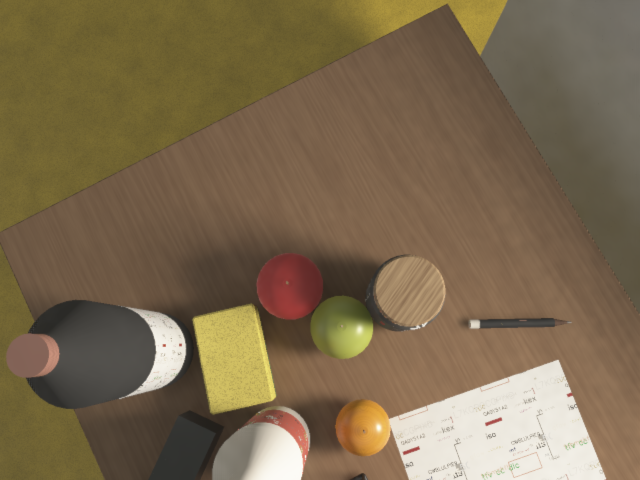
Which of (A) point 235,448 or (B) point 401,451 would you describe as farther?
(B) point 401,451

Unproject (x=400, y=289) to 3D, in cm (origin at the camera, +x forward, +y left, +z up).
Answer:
(61.4, -8.0, -4.9)

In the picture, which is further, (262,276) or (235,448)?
(262,276)

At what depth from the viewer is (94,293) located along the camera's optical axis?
0.75 m

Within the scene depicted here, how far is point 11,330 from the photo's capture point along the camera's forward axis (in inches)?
53.72

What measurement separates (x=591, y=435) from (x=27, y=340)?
1.975 feet

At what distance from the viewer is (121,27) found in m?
1.48

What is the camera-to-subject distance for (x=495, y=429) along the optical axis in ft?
2.32

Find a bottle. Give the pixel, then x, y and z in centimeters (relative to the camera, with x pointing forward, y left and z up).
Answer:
(100, 353), at (47.9, 17.0, -8.8)

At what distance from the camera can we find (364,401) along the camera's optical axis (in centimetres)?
68.2

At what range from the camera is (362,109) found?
776 mm

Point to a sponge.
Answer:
(234, 358)

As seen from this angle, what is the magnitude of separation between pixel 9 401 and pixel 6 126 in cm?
62.7

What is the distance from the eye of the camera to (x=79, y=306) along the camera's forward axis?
50.0 cm

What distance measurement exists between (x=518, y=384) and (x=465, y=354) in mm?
69

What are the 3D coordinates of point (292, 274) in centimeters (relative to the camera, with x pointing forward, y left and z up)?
(67.5, 3.0, -3.8)

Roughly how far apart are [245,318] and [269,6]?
1009 mm

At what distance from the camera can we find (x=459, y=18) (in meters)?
1.46

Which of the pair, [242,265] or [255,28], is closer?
[242,265]
